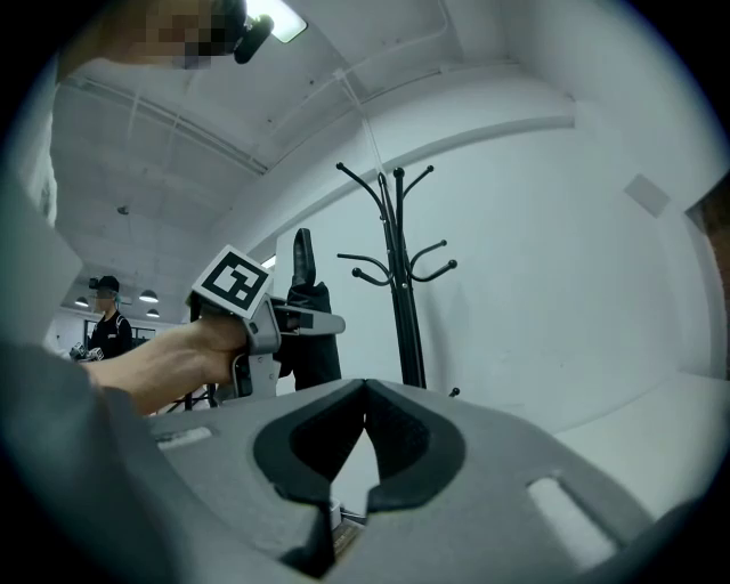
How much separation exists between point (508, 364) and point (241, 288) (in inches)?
30.76

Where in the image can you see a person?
[107,324]

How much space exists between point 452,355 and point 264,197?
2453mm

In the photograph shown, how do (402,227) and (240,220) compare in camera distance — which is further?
(240,220)

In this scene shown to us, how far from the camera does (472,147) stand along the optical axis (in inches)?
27.92

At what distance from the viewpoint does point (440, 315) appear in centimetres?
66.8

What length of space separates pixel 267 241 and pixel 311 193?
0.677 metres

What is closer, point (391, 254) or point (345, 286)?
point (391, 254)

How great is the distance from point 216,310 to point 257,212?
7.516ft

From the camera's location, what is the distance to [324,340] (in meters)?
0.227

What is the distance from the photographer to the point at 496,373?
51.1 cm

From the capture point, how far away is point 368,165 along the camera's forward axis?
0.991 m

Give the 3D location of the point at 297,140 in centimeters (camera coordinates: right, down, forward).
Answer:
(-86.8, -188.9, 168.9)

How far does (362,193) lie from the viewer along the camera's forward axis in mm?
1035

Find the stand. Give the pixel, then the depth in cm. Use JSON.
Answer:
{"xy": [403, 298], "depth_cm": 41.8}

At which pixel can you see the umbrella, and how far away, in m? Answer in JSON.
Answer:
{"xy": [302, 268], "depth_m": 0.250}

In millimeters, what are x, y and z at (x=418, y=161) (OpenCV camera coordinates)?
(312, -772, 870)

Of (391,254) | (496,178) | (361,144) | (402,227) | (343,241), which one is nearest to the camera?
(402,227)

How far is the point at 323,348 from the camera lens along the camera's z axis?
0.223 meters

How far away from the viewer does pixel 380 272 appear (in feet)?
2.782
